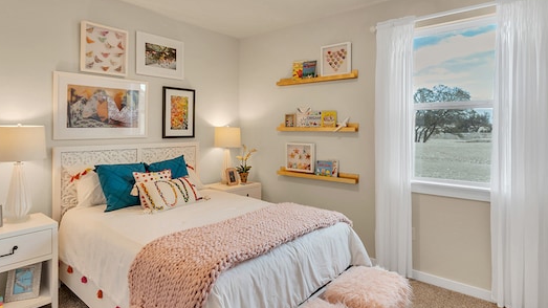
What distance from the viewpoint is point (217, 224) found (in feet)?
7.22

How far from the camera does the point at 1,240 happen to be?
2.04 meters

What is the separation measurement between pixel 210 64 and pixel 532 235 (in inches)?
138

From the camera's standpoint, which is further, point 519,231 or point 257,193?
point 257,193

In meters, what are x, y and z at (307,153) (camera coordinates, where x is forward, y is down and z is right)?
(3.72, -0.01, 0.38)

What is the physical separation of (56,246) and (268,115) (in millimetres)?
2625

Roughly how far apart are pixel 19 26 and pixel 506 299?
14.3 ft

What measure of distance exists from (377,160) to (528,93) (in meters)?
1.20

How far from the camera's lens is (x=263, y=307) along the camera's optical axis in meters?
1.73

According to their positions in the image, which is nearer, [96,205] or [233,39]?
[96,205]

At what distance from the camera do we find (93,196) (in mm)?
2706

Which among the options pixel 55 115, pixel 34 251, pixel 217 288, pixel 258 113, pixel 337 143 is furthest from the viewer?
pixel 258 113

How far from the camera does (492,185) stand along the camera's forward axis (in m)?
2.61

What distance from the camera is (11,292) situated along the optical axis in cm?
225

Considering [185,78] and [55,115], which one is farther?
[185,78]

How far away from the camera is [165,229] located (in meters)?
2.12

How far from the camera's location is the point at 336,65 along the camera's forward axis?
3.44 metres

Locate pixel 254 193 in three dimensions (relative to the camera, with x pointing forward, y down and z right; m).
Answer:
(3.97, 0.48, -0.26)

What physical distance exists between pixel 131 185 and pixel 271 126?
1.89 meters

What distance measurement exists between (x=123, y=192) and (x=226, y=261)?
1471 mm

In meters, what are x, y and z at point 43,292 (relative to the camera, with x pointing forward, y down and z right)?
(2.37, 1.07, -1.77)

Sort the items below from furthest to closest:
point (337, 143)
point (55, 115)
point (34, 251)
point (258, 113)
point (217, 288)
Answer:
point (258, 113) → point (337, 143) → point (55, 115) → point (34, 251) → point (217, 288)

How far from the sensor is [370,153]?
10.7 feet
